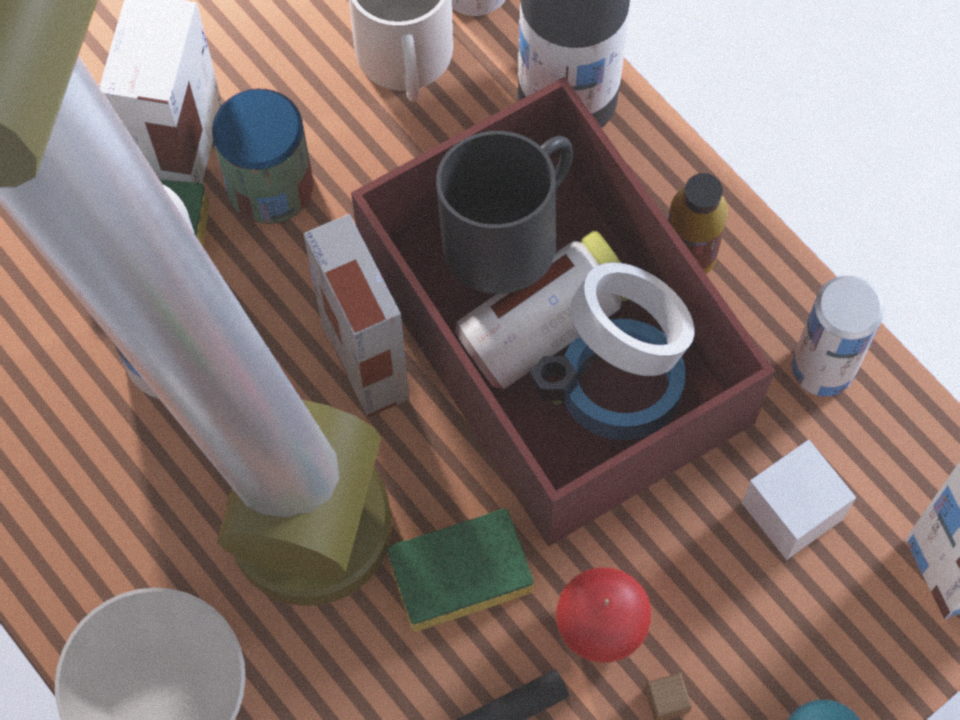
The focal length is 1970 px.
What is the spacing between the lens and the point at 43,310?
1.654m

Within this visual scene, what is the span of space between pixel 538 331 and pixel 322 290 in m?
0.175

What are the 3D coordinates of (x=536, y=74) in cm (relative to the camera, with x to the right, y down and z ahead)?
(4.7, -23.6, 162.9)

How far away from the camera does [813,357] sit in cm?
156.1

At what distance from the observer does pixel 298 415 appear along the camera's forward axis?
1.343 m

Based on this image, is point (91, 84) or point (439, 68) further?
point (439, 68)

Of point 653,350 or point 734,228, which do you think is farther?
point 734,228

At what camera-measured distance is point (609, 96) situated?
5.479ft

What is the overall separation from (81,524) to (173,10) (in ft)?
1.369

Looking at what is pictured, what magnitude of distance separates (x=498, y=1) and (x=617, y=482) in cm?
47.4

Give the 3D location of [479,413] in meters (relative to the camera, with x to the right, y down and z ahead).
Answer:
(0.000, 0.042, 1.550)

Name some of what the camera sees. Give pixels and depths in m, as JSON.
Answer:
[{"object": "jar", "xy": [534, 315], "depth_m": 1.561}, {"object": "cube", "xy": [797, 499], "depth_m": 1.530}]

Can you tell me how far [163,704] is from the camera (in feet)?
5.013

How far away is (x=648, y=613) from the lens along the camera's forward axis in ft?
4.948

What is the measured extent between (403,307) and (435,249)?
3.20 inches

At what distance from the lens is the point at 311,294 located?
1658mm

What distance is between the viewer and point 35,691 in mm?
2272
